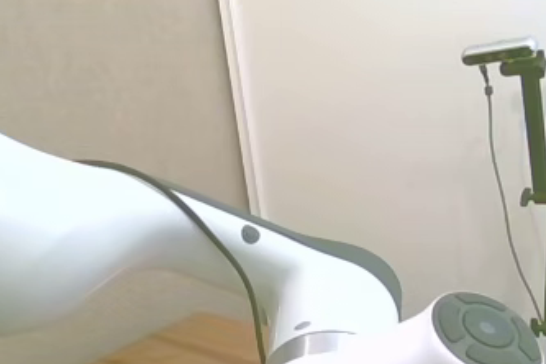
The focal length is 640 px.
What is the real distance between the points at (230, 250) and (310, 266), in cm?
6.0
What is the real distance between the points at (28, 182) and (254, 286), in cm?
19.1
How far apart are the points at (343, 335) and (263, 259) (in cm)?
8.8
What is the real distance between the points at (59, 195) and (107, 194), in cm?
3.5
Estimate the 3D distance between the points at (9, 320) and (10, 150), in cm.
9.0
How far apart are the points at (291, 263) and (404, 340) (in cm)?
11.5
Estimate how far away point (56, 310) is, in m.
0.35
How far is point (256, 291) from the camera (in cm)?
48.2
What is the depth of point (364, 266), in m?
0.47
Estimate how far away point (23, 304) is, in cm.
33.2
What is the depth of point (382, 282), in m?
0.47
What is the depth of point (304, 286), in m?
0.46
